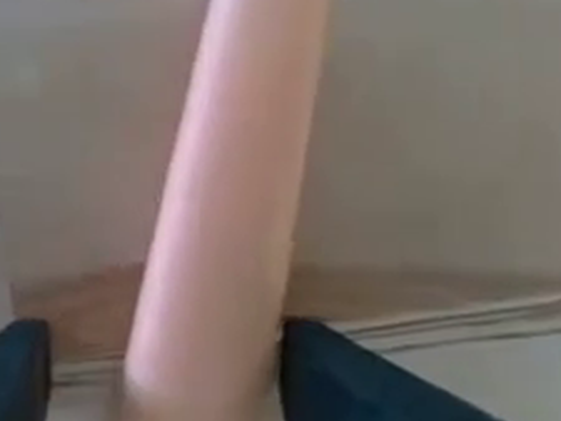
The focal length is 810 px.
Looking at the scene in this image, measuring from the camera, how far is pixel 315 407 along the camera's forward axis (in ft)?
0.312

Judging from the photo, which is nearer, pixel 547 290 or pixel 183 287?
pixel 183 287

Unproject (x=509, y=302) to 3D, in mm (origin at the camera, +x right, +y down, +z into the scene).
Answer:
(29, 12, 116)

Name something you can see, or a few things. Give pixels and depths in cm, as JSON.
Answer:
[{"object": "fork", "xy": [230, 190], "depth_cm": 8.9}]

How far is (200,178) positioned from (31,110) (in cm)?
2.0

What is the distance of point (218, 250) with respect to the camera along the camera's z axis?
90 mm

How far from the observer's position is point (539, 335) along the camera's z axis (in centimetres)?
11.9

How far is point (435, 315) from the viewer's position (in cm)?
11.3

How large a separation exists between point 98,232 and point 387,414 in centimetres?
3.8

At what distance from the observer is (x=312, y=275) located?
0.105 meters

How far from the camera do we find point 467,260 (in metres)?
0.111

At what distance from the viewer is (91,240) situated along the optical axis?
0.094 m

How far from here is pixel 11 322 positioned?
0.310ft

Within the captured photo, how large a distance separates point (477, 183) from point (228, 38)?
3.9cm

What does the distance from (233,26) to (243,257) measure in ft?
0.083

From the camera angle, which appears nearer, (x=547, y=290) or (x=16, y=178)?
(x=16, y=178)

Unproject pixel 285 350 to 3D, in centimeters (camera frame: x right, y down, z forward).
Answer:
(0.0, 1.8, 10.6)
